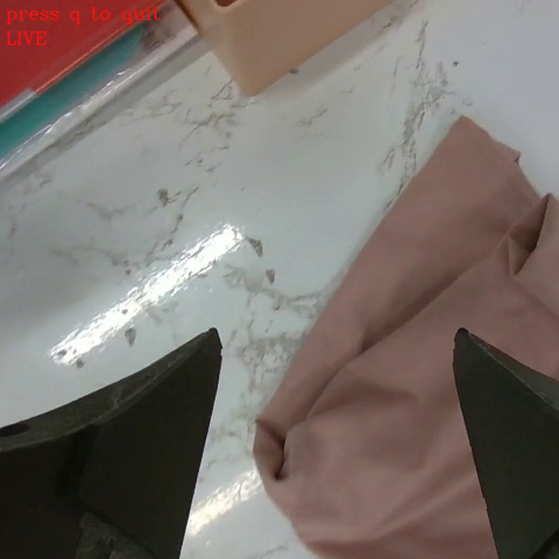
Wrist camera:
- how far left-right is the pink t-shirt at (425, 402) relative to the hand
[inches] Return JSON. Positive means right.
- {"right_in": 2.1}
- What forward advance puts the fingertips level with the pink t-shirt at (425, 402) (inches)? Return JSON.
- {"estimate_in": 1.5}
